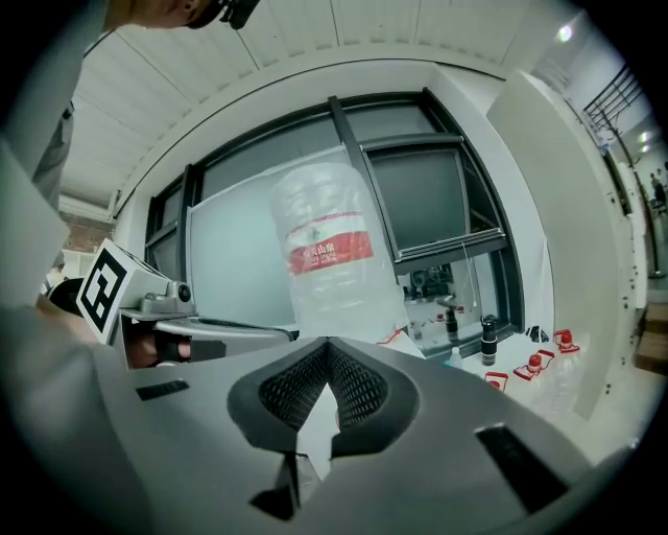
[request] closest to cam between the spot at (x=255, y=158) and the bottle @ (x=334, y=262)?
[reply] The bottle @ (x=334, y=262)
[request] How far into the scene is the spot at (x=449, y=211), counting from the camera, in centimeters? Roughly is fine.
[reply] Approx. 98 centimeters
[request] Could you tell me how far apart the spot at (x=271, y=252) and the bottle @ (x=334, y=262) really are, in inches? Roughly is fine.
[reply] Approx. 35 inches
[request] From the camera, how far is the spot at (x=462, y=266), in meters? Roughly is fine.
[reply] Approx. 1.05 meters
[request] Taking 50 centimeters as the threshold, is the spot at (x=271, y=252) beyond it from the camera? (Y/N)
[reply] Y
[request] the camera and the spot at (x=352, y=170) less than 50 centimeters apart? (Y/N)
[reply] Y
